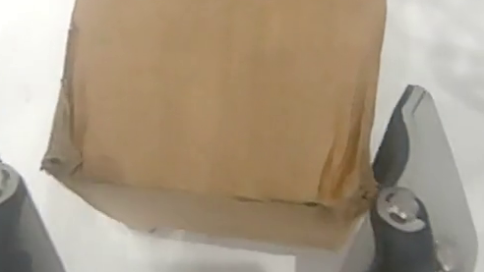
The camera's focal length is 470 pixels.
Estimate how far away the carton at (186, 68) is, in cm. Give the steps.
Actual span ≈ 7.5 cm
Opposite edges: (64, 61), (377, 81)
Apparent span = sqrt((377 - 64)^2 + (81 - 61)^2) = 314 px
Depth = focal length * actual span / apparent span = 470 * 7.5 / 314 = 11.2 cm
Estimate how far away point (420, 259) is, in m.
0.082
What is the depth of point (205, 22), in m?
0.115
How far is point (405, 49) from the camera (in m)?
0.199
